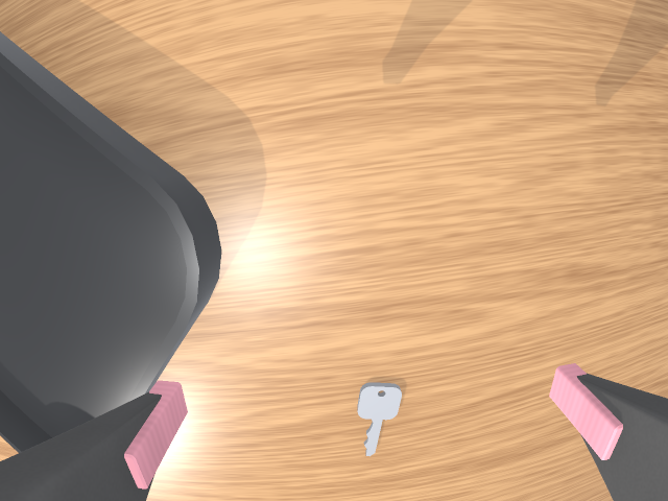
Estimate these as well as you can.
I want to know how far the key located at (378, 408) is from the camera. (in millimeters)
182mm.

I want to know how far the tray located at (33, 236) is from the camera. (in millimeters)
160mm.

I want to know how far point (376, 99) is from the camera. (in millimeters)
152mm.

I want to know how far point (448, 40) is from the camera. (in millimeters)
145mm.

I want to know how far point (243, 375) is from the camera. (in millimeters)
181mm.

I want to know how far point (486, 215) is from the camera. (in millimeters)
164mm.

